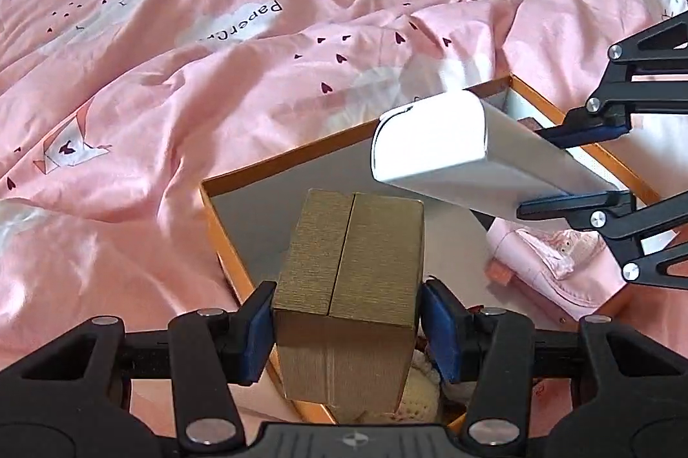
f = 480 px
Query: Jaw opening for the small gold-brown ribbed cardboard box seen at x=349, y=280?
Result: 39 millimetres.
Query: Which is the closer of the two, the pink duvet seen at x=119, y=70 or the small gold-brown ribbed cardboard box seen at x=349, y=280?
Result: The small gold-brown ribbed cardboard box.
